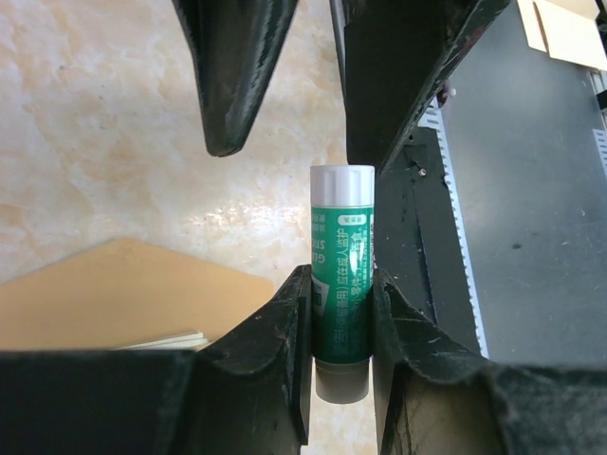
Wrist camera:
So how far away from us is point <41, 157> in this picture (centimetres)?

30.1 centimetres

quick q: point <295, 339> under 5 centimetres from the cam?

no

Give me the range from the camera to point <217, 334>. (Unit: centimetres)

31.7 centimetres

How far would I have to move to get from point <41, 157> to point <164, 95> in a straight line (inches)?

4.1 inches

